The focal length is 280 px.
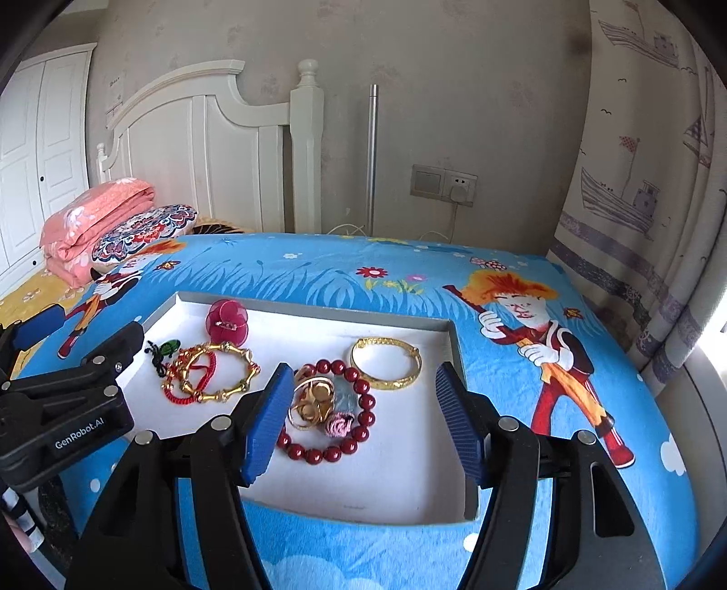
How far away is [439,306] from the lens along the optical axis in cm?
31.9

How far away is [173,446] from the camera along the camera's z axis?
6.4cm

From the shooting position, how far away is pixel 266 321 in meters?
0.26

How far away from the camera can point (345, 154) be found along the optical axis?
0.73 metres

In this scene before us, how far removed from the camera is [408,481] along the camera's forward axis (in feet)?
0.49

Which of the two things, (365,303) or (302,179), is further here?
(302,179)

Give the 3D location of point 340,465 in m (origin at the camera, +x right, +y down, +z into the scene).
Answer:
(-0.016, 0.107, 0.159)

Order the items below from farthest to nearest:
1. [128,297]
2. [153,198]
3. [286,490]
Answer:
[153,198] > [128,297] > [286,490]

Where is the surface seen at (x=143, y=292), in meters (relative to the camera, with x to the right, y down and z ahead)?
(-0.321, -0.011, 0.312)

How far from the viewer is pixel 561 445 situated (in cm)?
6.3

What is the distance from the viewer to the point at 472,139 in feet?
2.00

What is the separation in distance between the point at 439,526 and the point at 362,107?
2.771 ft

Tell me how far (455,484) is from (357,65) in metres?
0.88

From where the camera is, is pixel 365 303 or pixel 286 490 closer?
pixel 286 490

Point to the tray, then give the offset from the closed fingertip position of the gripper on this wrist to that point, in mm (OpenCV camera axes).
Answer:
[317, 494], offset (-30, 83, 11)

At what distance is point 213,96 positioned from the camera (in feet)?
2.15

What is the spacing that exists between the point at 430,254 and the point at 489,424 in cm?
38.7

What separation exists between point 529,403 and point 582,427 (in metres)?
0.06
